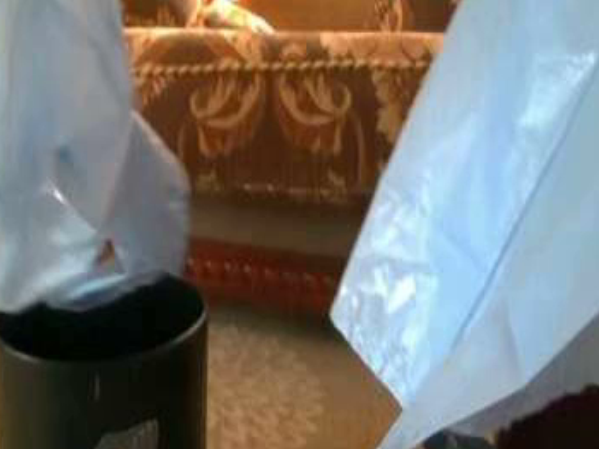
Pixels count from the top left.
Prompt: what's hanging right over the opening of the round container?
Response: A pale, shiny plastic sheet or bag is hanging over its opening.

Prompt: I'd like the distance from the camera to the spot at [168, 300]. Answer in centimetres.
Response: Close to 64.9cm.

Prompt: Estimate the camera's range to the spot at [262, 239]. Answer in centimetres.
Response: 109.8cm or so.

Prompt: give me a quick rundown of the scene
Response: Indoor view with pale bluish plastic hanging on both the left and right sides, and a dark cylindrical bin at the lower left. Behind them is a piece of furniture covered in brown and gold patterned fabric, with a patterned floor covering in front of it.

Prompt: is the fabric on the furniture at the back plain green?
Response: no, it's brown with a gold pattern

Prompt: What is the depth value of the bin @ [100, 400] in centimetres?
Response: Around 46.5cm.

